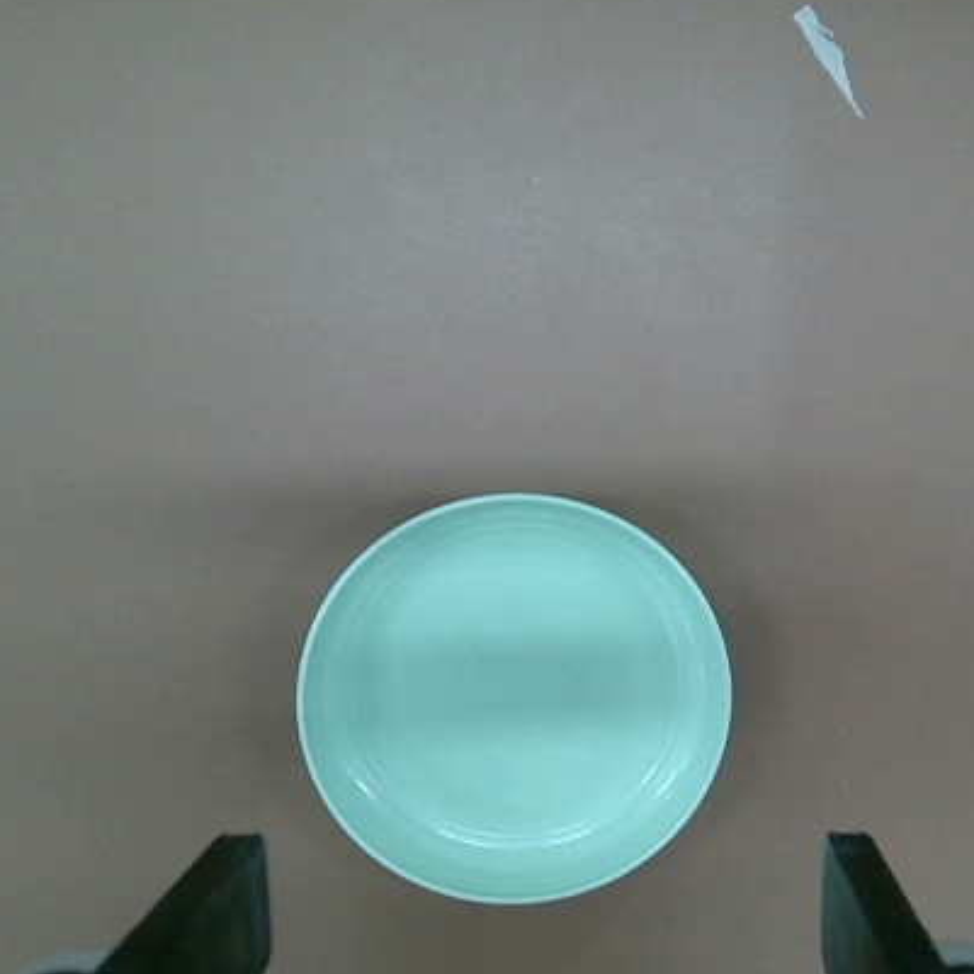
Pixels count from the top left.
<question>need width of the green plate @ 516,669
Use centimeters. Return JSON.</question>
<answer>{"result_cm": 19.7}</answer>
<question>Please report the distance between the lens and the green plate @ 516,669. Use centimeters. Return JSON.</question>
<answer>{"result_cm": 44.9}</answer>
